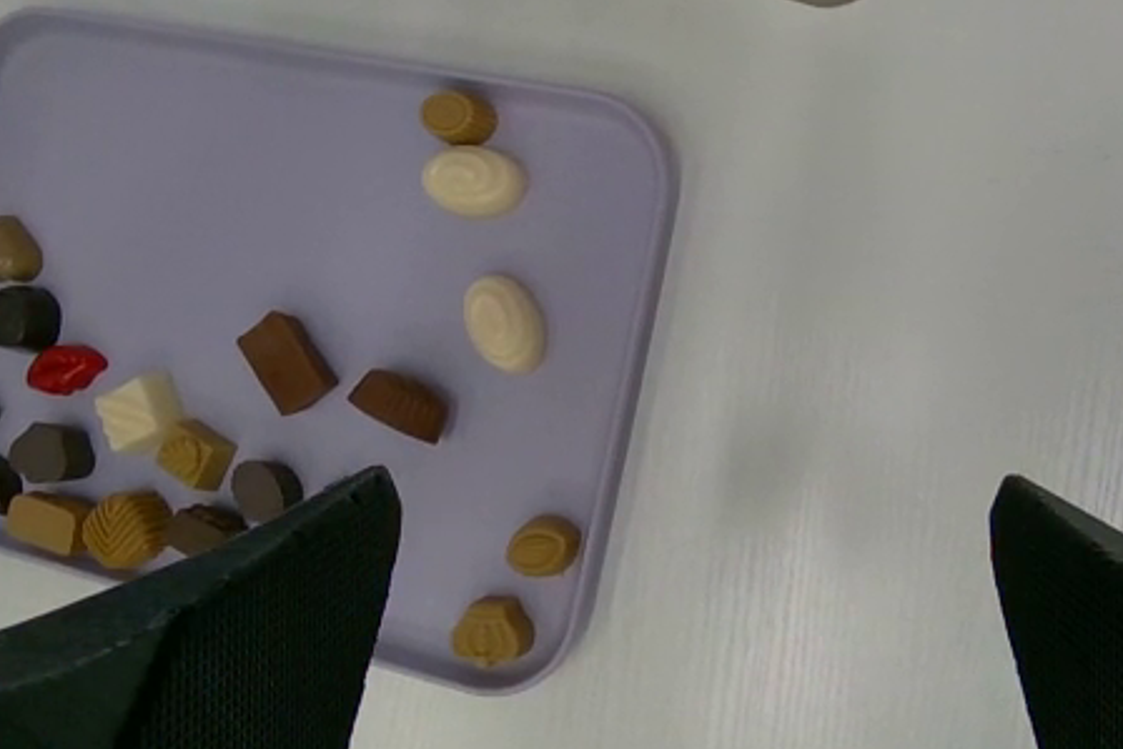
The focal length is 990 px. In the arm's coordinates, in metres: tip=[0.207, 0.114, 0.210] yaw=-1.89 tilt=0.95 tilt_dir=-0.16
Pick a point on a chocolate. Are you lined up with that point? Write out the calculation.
Chocolate: pixel (284, 356)
Going straight down, the gripper lands at: (823, 462)
Gap right in the image ≈ -0.198 m
Gap up in the image ≈ 0.037 m
Image right, in the arm's axes = (cos(yaw), sin(yaw)) = (cos(-1.89), sin(-1.89)) = (-0.314, -0.949)
Image up, in the arm's axes = (-sin(yaw), cos(yaw)) = (0.949, -0.314)
Move = gap right · image right + gap up · image up = -0.198 · (-0.314, -0.949) + 0.037 · (0.949, -0.314) = (0.097, 0.176) m
Goal = tip + move = (0.207, 0.114) + (0.097, 0.176) = (0.304, 0.290) m
Distance to move = √(0.097² + 0.176²) = 0.201 m
Lined up (within 0.02 m)? 0.201 ≥ 0.02, so no
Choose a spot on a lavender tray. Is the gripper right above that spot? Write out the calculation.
Lavender tray: pixel (206, 181)
Going straight down, the gripper lands at: (823, 462)
Gap right in the image ≈ -0.246 m
Gap up in the image ≈ 0.109 m
Image right, in the arm's axes = (cos(yaw), sin(yaw)) = (cos(-1.89), sin(-1.89)) = (-0.314, -0.949)
Image up, in the arm's axes = (-sin(yaw), cos(yaw)) = (0.949, -0.314)
Move = gap right · image right + gap up · image up = -0.246 · (-0.314, -0.949) + 0.109 · (0.949, -0.314) = (0.181, 0.199) m
Goal = tip + move = (0.207, 0.114) + (0.181, 0.199) = (0.388, 0.313) m
Distance to move = √(0.181² + 0.199²) = 0.269 m
Lined up (within 0.02 m)? 0.269 ≥ 0.02, so no
